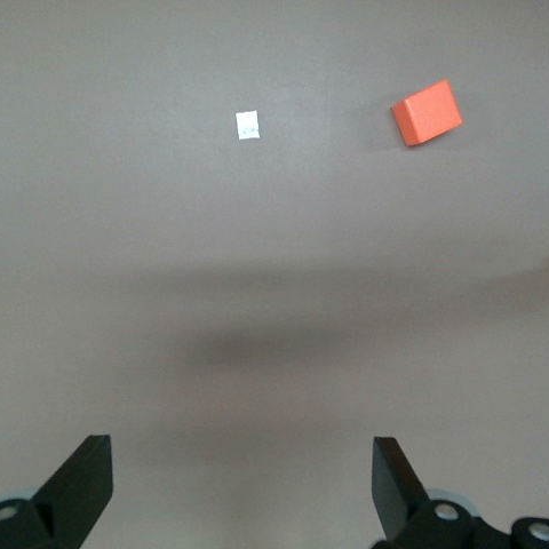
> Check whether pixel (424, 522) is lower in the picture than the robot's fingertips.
Yes.
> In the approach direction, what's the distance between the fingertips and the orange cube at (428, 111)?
33.8 centimeters more.
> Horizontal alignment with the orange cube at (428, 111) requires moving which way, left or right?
Should be right.
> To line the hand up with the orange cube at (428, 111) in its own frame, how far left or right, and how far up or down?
Move the gripper 18.1 centimeters to the right and 21.7 centimeters up.
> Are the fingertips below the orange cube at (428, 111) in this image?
Yes.
